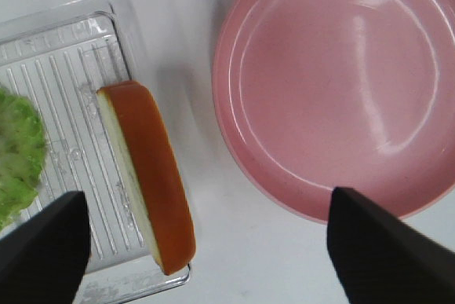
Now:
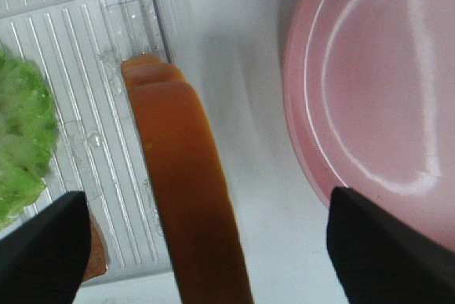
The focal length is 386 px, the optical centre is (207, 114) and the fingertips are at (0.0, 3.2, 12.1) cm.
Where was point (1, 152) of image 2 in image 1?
[2, 166]
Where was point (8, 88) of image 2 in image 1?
[7, 117]
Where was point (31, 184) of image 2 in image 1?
[26, 192]
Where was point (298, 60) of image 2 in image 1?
[223, 77]
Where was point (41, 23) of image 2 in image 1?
[32, 68]
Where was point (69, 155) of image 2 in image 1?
[55, 167]
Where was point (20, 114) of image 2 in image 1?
[17, 137]
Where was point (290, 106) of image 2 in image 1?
[220, 112]
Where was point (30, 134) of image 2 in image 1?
[25, 152]
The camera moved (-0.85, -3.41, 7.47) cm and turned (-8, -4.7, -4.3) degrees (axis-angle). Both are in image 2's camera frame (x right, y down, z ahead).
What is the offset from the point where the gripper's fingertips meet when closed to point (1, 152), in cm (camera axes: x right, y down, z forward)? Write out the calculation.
Same point in image 1: (2, 166)
Lens distortion: small
Without the rotation = (2, 166) rotated by (8, 4.7, 4.3) degrees = (41, 97)
Parallax in y = 97 - 152 = -55 px
Pixels from centre = 97 - 114 = -17 px
Depth = (focal length · move down - pixels from centre · move ahead) / parallax = (386 · (-3.41) - (-17) · 7.47) / (-55) = (-1316.26 - (-126.99)) / (-55) = -1189.27 / (-55) = 21.6 cm
Right of the camera = (x - centre x) · depth / focal length = (1 - 207) · 21.6 / 386 = -11.5 cm
Down from the camera = (y - centre y) · depth / focal length = (152 - 114) · 21.6 / 386 = 2.1 cm
From the fingertips = (right, down, depth) - fingertips = (-11.5, 2.1, 21.6) - (0.0, 3.2, 12.1) = (-11.5, -1.1, 9.5) cm
Between the fingers? no
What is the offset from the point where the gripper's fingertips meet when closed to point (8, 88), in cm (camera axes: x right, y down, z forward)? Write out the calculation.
Same point in image 1: (7, 117)
Lens distortion: small
Without the rotation = (7, 117) rotated by (8, 4.7, 4.3) degrees = (46, 50)
Parallax in x = 46 - 8 = 38 px
Pixels from centre = 46 - 207 = -161 px
Depth = (focal length · move right - pixels from centre · move ahead) / parallax = (386 · (-0.85) - (-161) · 7.47) / 38 = (-328.1 - (-1202.67)) / 38 = 874.57 / 38 = 23.0 cm
Right of the camera = (x - centre x) · depth / focal length = (8 - 207) · 23.0 / 386 = -11.9 cm
Down from the camera = (y - centre y) · depth / focal length = (88 - 114) · 23.0 / 386 = -1.5 cm
From the fingertips = (right, down, depth) - fingertips = (-11.9, -1.5, 23.0) - (0.0, 3.2, 12.1) = (-11.9, -4.7, 10.9) cm
Between the fingers? no
